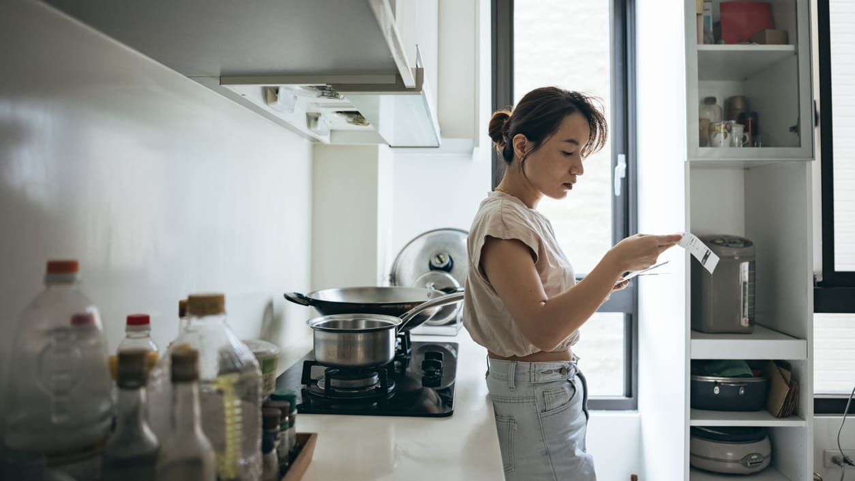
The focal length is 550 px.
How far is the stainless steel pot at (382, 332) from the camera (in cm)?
108.7
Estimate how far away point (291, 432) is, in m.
0.742
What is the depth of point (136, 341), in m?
0.569
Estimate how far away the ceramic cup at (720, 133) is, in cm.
198.3
